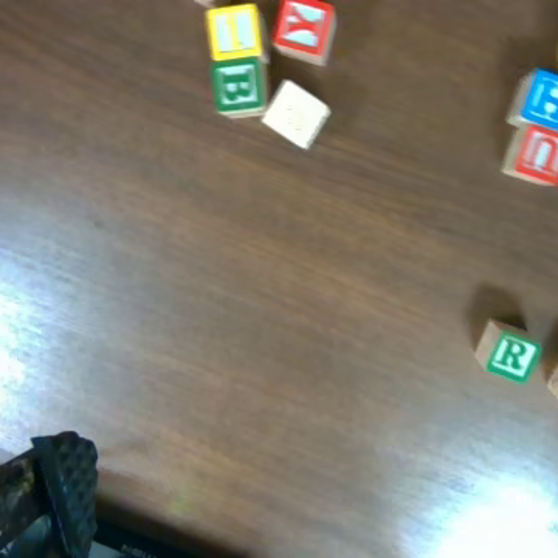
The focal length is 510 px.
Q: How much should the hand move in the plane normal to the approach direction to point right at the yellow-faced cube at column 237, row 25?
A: Left by 6.4 cm, then up by 7.7 cm
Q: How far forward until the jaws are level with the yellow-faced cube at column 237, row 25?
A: ~27.0 cm
